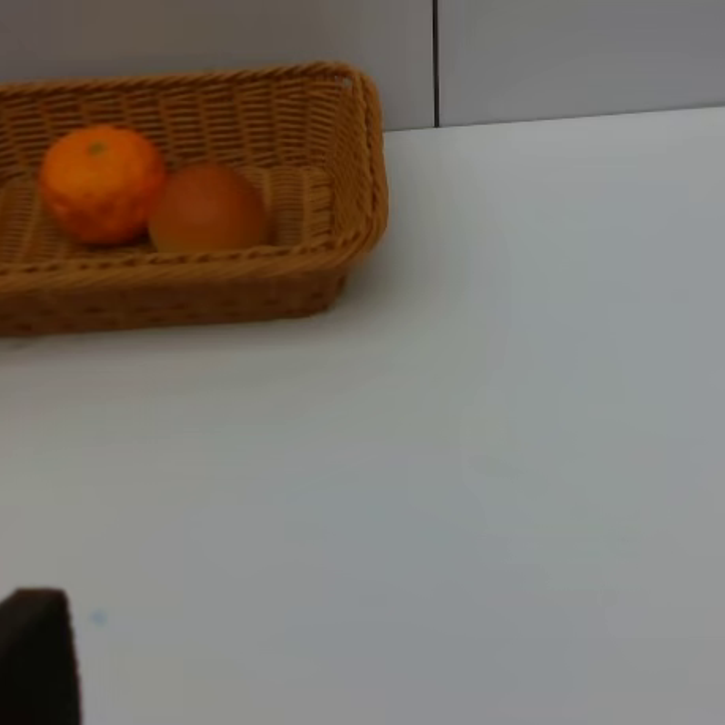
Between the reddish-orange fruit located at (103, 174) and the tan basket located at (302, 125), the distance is one hundred forty-one millimetres.
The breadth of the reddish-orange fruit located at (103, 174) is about sixty-eight millimetres.
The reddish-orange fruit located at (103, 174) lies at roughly five hundred forty-nine millimetres from the camera.
